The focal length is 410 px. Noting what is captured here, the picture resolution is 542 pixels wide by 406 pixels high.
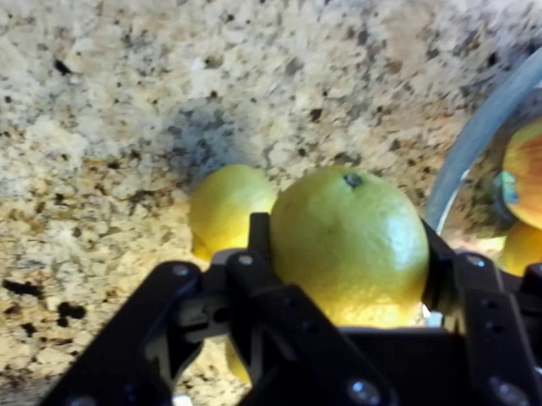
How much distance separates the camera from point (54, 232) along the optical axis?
1.001 ft

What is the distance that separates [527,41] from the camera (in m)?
0.291

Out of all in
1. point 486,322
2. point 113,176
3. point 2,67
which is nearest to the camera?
point 486,322

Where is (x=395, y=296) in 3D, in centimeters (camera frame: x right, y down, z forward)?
(3.9, 2.9, 13.1)

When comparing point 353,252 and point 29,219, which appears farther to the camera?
point 29,219

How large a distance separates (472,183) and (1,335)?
1.321 feet

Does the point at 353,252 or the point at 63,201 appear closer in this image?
the point at 353,252

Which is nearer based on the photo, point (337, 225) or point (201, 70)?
point (337, 225)

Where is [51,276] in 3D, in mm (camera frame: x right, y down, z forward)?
(-173, 58, 321)

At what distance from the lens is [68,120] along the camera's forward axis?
0.892ft

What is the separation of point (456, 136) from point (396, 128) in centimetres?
4.9

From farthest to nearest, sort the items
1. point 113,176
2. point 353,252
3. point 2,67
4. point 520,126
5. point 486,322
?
1. point 520,126
2. point 113,176
3. point 2,67
4. point 353,252
5. point 486,322

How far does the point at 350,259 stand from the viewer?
126 mm

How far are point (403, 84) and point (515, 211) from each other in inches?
4.58

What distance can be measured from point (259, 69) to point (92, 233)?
6.80 inches

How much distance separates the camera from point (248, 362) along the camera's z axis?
114mm

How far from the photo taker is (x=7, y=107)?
263 mm

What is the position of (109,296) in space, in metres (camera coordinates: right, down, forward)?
(-0.132, 0.077, 0.336)

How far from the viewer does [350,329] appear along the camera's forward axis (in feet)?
0.328

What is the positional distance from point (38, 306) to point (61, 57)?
200 mm

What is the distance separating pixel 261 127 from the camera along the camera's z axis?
0.957 ft

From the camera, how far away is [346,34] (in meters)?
0.272

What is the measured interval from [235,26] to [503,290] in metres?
0.218
